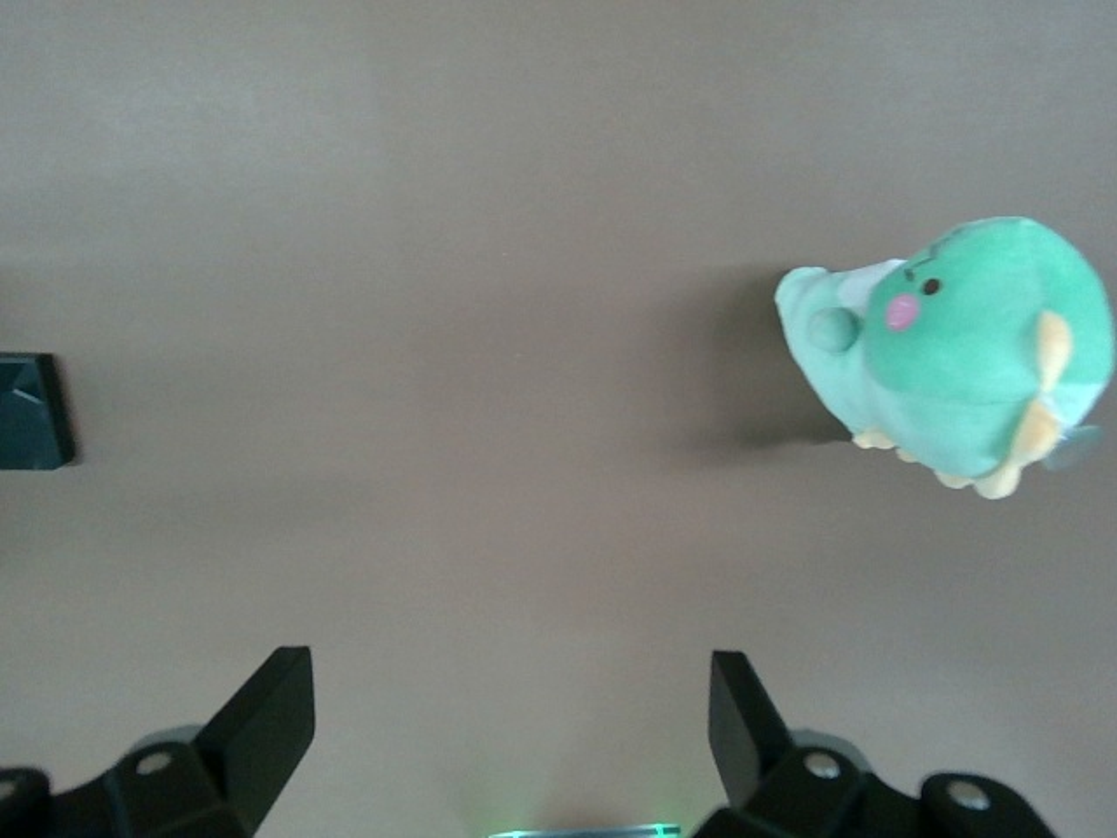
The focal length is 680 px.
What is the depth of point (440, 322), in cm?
46.4
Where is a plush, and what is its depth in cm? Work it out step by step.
Location: (960, 357)
Edges: (927, 248), (994, 496)
Size in the image = √((994 - 927)² + (496 - 248)²) = 257 px
Actual size ≈ 12.5 cm
Distance = focal length · actual size / size in the image = 680 · 12.5 / 257 = 33.1 cm
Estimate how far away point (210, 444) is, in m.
0.493
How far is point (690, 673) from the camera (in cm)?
56.2
